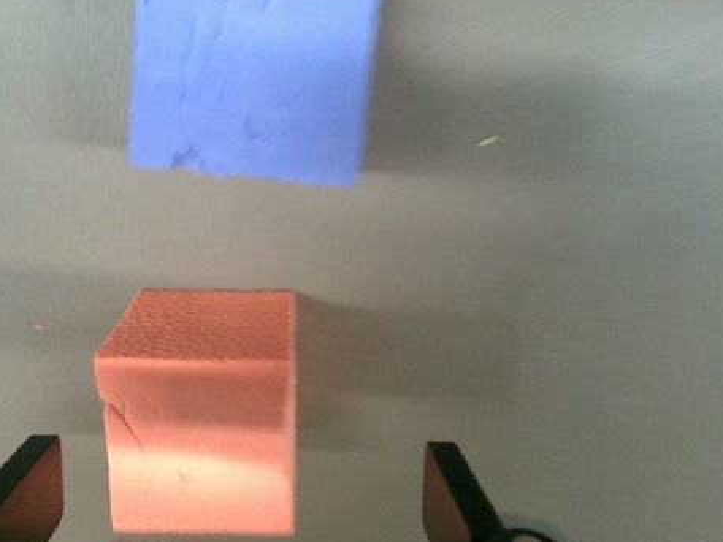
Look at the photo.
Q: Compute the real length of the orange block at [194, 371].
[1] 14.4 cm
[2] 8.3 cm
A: 2
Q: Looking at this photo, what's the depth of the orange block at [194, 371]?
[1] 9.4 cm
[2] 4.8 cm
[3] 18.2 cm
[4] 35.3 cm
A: 3
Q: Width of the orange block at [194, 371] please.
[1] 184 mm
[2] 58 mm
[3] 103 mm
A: 2
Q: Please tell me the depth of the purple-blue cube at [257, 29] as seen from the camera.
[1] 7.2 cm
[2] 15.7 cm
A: 2
